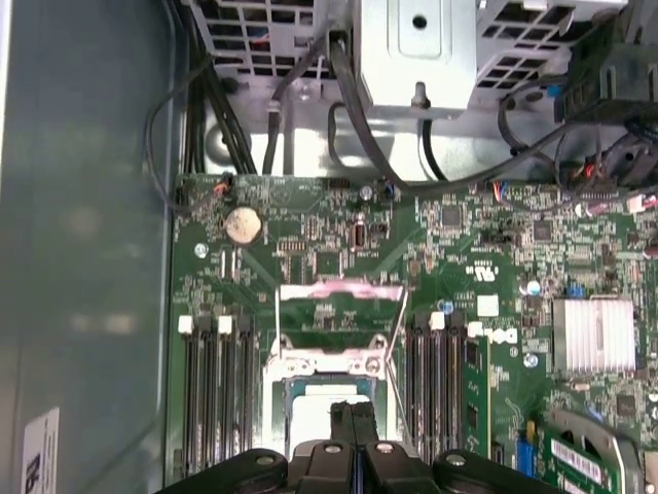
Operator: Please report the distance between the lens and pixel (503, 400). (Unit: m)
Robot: I'd say 0.240 m.
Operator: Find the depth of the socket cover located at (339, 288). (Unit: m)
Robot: 0.236 m, roughly.
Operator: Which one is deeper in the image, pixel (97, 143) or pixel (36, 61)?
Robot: Pixel (97, 143) is further.
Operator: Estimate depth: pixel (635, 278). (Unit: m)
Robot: About 0.252 m from the camera.
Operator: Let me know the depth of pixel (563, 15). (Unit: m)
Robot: Roughly 0.187 m from the viewpoint.
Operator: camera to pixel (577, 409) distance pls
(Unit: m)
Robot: Estimated at 0.244 m.
